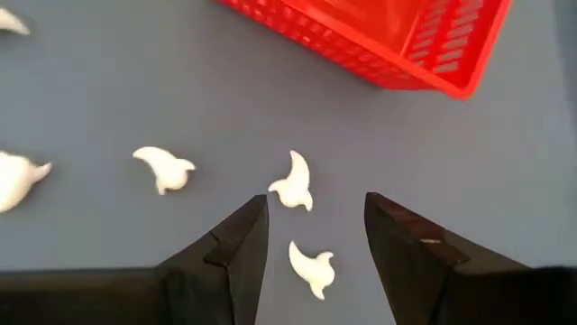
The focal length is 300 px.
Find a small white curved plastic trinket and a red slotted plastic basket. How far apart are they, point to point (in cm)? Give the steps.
Small white curved plastic trinket: pixel (295, 197), depth ≈ 17.4 cm
Red slotted plastic basket: pixel (413, 44), depth ≈ 18.1 cm
Offset in the image plane ≈ 11.9 cm
Depth offset = 18.1 - 17.4 = 0.7 cm
Total distance = sqrt(offset in the image plane^2 + depth offset^2) = sqrt(11.9^2 + 0.7^2) = 11.9 cm
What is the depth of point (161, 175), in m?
0.158
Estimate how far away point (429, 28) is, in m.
0.176
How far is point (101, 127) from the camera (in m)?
0.156
